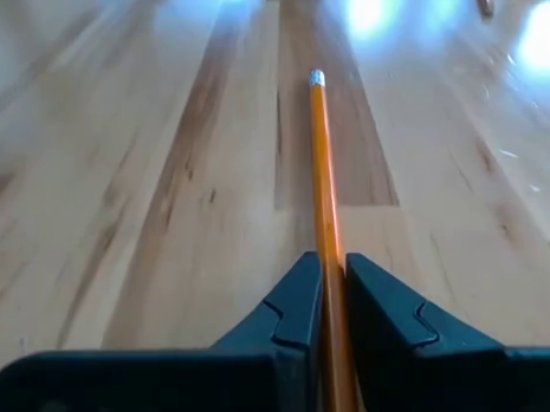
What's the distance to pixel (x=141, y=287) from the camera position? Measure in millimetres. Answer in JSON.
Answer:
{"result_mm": 94}
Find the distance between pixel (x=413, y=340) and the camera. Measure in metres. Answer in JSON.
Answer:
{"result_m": 0.060}
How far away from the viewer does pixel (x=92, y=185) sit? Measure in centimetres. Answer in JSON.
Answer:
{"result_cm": 11.9}
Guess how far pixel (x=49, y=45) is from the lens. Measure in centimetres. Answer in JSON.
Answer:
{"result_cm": 18.4}
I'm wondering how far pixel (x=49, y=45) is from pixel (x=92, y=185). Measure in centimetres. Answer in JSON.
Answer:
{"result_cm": 10.8}
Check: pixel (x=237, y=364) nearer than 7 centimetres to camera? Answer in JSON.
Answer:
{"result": true}
